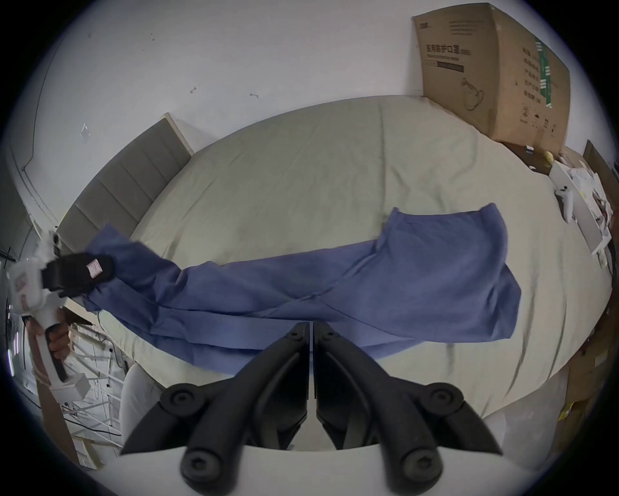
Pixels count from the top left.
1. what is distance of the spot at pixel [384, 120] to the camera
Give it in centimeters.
45.8 cm.
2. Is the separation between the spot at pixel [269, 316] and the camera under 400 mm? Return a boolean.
True
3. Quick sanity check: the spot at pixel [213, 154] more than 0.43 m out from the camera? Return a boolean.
True
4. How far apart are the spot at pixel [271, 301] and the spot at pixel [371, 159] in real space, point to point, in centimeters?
33.2 cm.
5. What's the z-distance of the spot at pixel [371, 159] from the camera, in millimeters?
341 mm.
